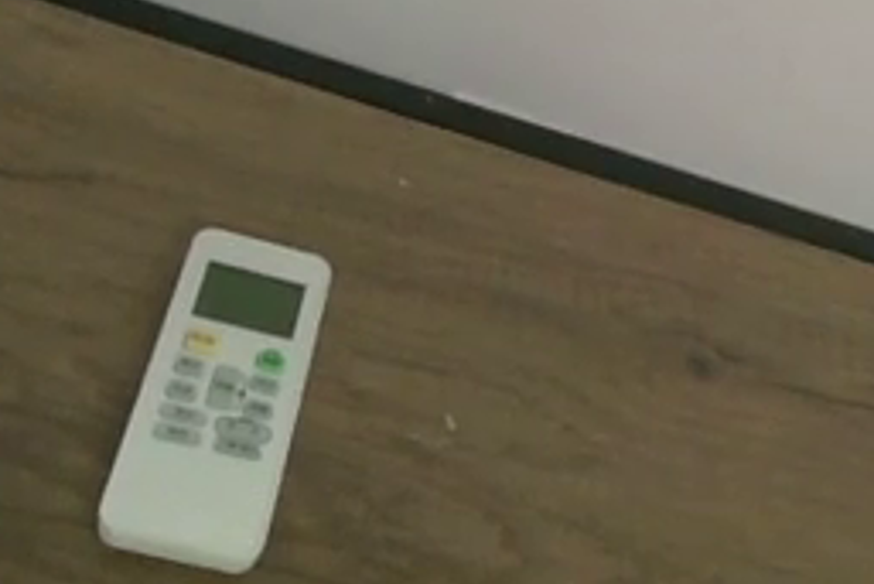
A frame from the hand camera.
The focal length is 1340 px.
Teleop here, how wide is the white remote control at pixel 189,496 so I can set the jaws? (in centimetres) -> 5.3 cm
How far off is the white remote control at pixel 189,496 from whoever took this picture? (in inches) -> 17.5 in
